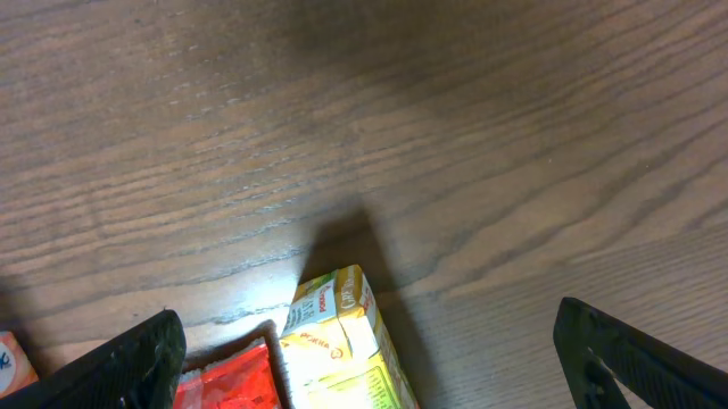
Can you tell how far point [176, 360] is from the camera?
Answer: 9.2 cm
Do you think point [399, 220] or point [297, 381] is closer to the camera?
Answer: Point [297, 381]
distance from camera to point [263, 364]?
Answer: 19.3 cm
